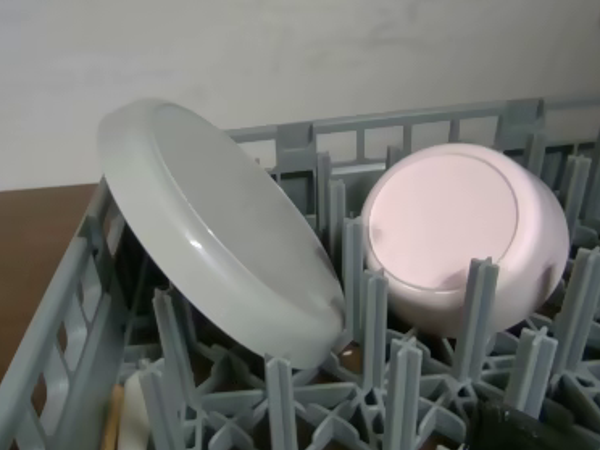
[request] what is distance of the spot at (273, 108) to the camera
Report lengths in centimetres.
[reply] I'd estimate 59.8 centimetres.
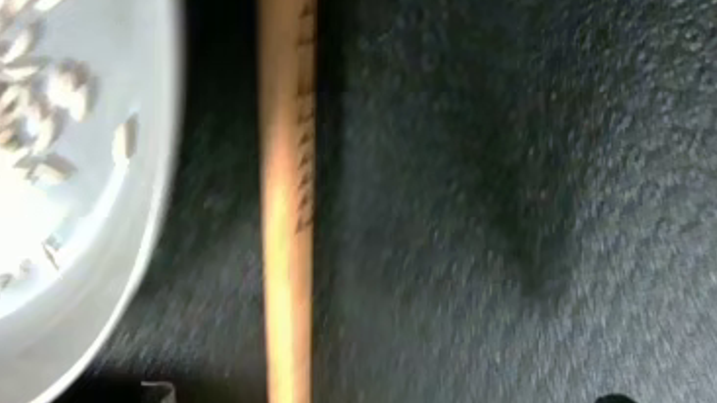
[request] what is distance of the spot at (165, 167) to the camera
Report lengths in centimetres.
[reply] I'd estimate 10.3 centimetres.
